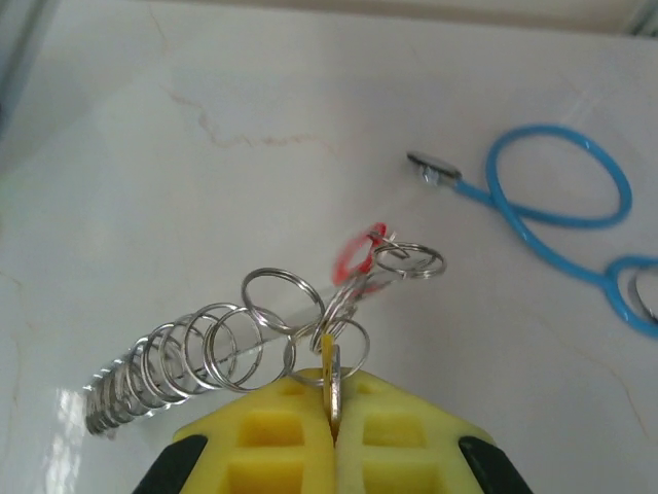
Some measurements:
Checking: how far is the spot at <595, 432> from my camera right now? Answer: 23.9 centimetres.
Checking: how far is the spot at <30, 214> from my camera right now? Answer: 26.3 centimetres.
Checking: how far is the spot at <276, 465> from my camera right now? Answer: 5.9 centimetres.
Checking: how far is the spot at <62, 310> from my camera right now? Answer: 23.3 centimetres.
